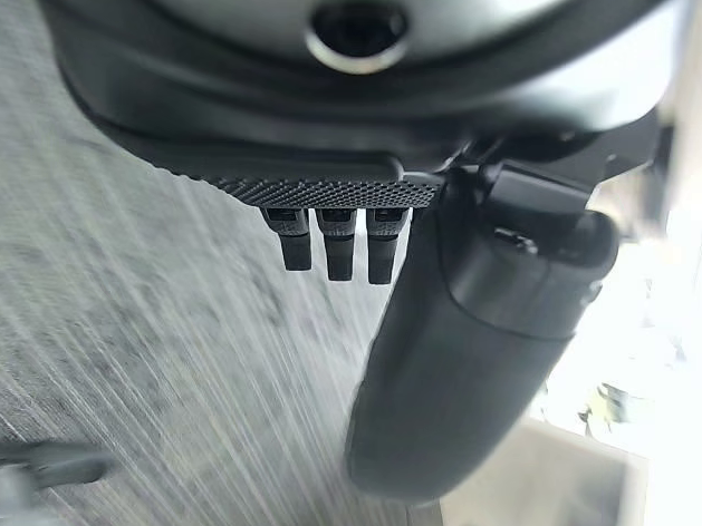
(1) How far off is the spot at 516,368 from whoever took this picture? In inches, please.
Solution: About 2.3in.
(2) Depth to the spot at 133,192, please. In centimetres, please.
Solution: About 48.0cm.
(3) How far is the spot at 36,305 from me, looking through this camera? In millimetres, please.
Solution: About 437mm.
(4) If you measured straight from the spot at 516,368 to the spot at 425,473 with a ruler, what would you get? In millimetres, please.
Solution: About 36mm.
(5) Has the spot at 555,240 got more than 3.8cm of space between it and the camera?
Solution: Yes.
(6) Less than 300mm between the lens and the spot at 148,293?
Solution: No.
